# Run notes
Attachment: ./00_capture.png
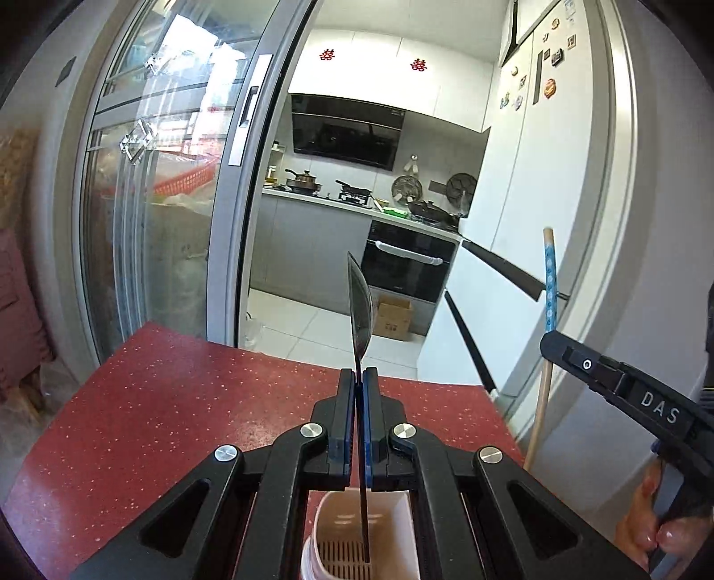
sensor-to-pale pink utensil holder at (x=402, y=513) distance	16.5 cm.
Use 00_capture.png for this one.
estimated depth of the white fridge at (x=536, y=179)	60.7 cm.
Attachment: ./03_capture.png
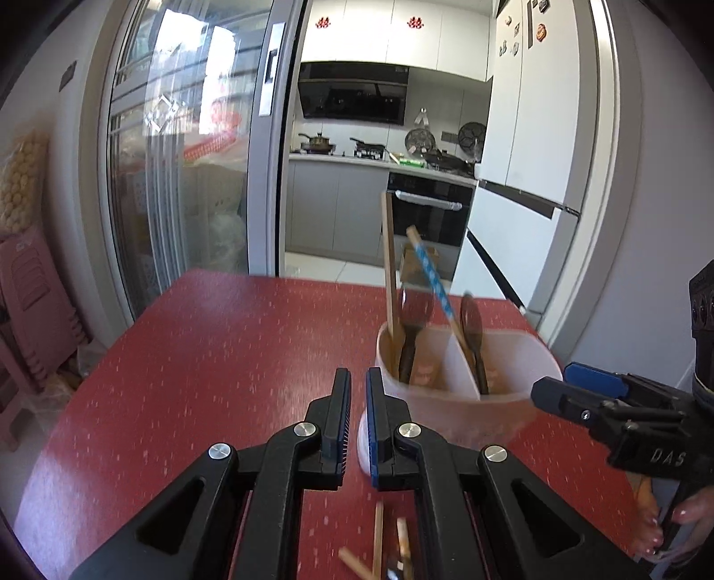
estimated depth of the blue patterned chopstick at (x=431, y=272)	22.1 cm.
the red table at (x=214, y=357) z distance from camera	33.5 cm.
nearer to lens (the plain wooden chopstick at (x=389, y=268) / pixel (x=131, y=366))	The plain wooden chopstick at (x=389, y=268).
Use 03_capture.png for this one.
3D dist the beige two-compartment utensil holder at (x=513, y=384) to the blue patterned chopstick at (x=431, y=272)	13.8 cm.
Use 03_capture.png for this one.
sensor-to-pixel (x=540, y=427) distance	28.2 cm.
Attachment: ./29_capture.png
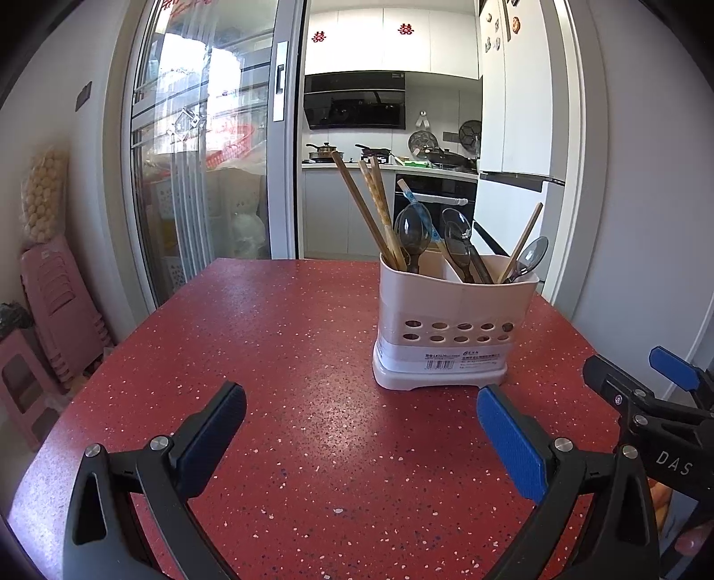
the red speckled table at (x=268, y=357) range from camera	32.0 cm.
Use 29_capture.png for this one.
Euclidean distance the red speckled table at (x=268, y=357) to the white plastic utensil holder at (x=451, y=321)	21.6 cm.
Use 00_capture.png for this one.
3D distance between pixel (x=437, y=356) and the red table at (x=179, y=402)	106.5 cm.
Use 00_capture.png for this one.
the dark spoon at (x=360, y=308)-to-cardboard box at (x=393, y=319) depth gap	169.7 cm.
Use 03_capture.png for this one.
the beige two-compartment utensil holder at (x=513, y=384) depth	23.1 cm.
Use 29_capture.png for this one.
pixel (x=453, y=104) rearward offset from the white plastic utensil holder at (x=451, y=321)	155.2 cm.
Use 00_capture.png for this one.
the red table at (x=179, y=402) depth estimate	33.0 cm.
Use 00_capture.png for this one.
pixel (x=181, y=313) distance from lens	63.0 cm.
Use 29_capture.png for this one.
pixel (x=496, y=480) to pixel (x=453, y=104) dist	254.6 cm.
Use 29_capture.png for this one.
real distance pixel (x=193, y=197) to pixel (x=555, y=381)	92.3 cm.
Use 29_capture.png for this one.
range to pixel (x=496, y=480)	17.9 cm.
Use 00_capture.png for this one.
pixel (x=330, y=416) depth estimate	9.3 cm.
